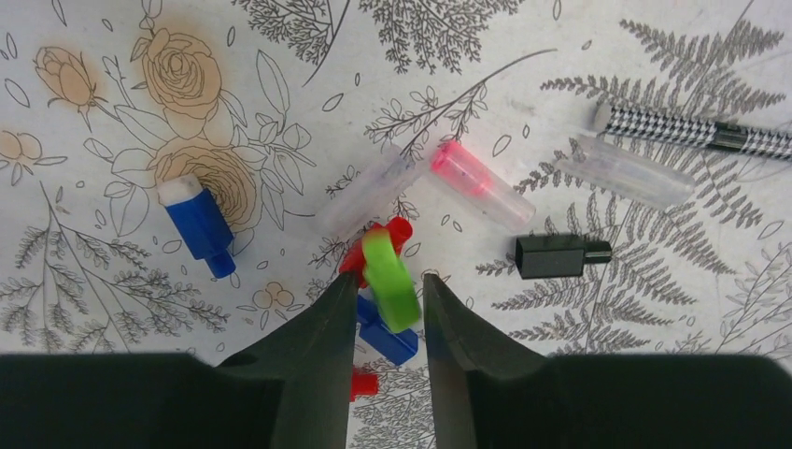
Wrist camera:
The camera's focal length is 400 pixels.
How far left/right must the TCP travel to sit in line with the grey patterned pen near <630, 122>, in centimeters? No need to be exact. Probably 8 centimeters to the right.
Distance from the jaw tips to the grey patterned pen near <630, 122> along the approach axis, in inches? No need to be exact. 1 inch in the pointing direction.
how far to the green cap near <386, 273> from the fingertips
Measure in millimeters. Estimated at 18 millimeters.
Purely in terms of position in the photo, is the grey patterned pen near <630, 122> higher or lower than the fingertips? The grey patterned pen near <630, 122> is higher in the photo.
